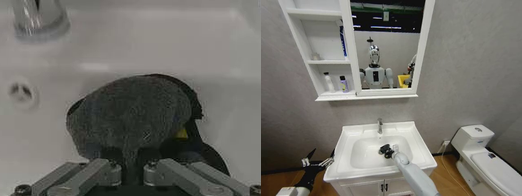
Camera-to-spot at pixel (25, 38) range?
=> It's 30.2 centimetres away.
Need depth of the spot at pixel (204, 20) from the camera.
=> Close to 30.8 centimetres.
What is the Euclidean distance between the spot at pixel (85, 46) and the spot at pixel (32, 2)?
=> Around 5.8 centimetres.
Estimate how far from the lens the spot at pixel (251, 17) is.
=> About 29.9 centimetres from the camera.
Compute the depth of the spot at pixel (85, 46) in camera coordinates.
=> Roughly 29.1 centimetres from the viewpoint.
Work out how far the spot at pixel (127, 42) is from the camera's viewpoint.
=> It's 29.2 centimetres away.
